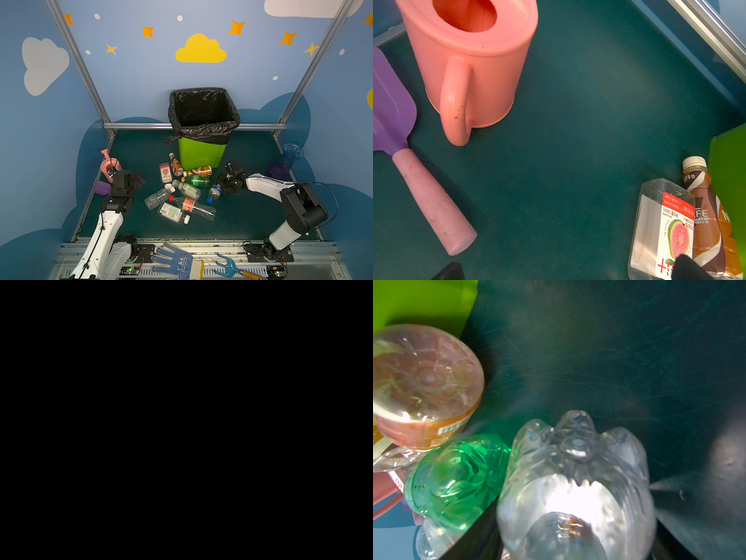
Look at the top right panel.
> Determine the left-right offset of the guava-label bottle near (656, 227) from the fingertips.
11.0 cm to the right
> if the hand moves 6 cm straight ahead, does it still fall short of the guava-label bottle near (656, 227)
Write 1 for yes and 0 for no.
1
